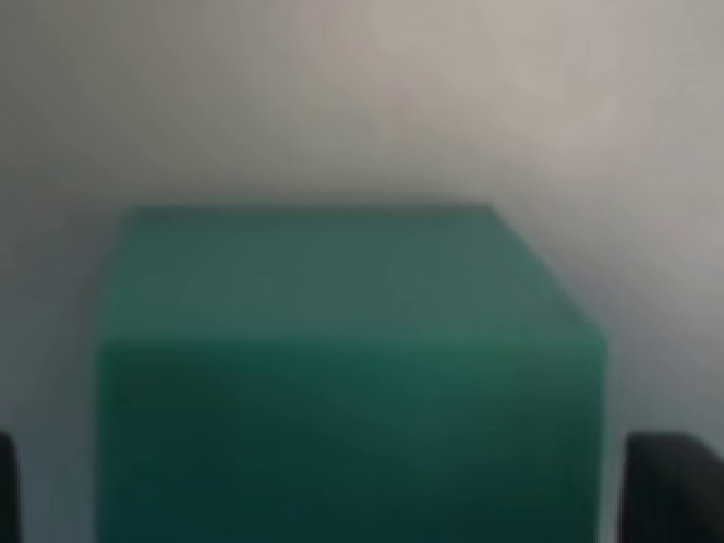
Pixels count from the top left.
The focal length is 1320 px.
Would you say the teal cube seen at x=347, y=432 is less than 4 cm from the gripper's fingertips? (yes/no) yes
